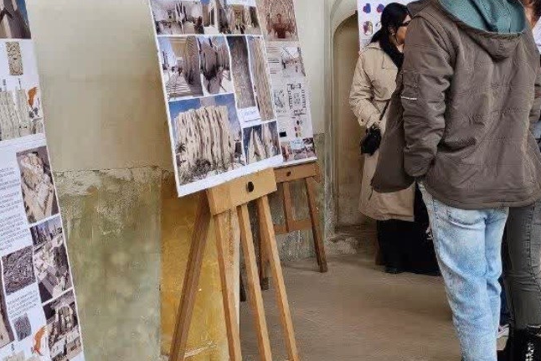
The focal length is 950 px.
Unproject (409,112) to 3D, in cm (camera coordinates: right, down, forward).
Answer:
(44, -22, 301)

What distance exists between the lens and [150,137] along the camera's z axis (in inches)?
126

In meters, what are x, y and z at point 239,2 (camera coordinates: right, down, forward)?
(-0.11, -0.61, 3.21)

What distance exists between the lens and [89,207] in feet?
10.4

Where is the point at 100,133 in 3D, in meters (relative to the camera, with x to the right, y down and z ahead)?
(-0.56, -0.16, 3.15)

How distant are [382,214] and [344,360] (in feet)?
5.79

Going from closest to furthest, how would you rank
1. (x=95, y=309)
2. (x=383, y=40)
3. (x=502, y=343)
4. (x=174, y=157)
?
(x=174, y=157) < (x=95, y=309) < (x=502, y=343) < (x=383, y=40)

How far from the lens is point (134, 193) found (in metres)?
3.21

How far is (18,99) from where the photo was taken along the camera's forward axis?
2.29 metres

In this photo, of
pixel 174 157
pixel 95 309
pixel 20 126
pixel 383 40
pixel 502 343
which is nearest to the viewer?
pixel 20 126

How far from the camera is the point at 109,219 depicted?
3.19m

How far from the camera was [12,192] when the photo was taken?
220 cm

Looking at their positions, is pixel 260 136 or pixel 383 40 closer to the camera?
pixel 260 136

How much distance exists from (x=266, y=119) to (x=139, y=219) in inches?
21.7

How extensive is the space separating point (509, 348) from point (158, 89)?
6.05 ft

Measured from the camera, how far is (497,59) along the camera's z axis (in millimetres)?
3058

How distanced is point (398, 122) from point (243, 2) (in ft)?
2.22

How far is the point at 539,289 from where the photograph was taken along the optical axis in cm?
360

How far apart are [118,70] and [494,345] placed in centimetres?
158

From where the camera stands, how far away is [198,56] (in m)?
2.90

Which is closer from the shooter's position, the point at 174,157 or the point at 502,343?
the point at 174,157

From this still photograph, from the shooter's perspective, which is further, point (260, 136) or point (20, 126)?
point (260, 136)

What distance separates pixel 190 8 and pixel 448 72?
0.83 m
